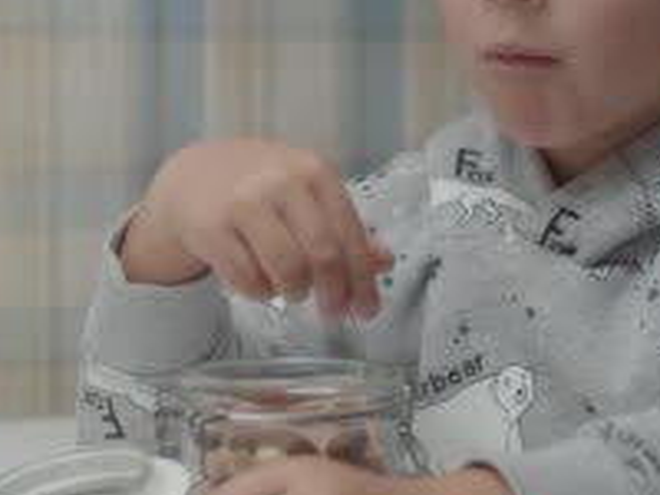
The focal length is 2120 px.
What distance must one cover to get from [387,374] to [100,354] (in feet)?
0.77

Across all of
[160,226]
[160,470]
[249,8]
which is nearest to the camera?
[160,470]

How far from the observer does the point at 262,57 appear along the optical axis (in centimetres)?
159

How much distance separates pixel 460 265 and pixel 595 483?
1.00 feet

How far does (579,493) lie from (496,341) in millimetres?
278

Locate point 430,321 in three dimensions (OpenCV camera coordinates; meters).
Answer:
(0.05, 0.04, 1.04)

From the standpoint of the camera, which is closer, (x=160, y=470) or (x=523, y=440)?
(x=160, y=470)

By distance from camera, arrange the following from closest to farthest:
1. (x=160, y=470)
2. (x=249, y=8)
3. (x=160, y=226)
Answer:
(x=160, y=470) < (x=160, y=226) < (x=249, y=8)

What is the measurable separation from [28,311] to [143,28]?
22 centimetres

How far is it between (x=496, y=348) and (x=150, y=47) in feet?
1.99

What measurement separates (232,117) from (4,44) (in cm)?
18

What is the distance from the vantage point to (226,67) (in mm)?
1579

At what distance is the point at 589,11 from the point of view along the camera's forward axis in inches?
38.0

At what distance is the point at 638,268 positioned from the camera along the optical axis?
3.27 ft

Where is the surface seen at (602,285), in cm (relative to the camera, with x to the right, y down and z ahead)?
(13, 2, 100)

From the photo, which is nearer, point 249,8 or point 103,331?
point 103,331

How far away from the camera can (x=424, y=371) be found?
41.1 inches

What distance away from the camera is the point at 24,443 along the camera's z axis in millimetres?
1169

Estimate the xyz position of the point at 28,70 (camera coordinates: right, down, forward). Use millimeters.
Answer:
(-210, -124, 1507)

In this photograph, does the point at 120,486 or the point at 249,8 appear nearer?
the point at 120,486

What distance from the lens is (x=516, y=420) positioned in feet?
3.28

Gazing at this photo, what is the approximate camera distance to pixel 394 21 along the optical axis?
164 centimetres

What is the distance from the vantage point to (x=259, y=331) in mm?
1102
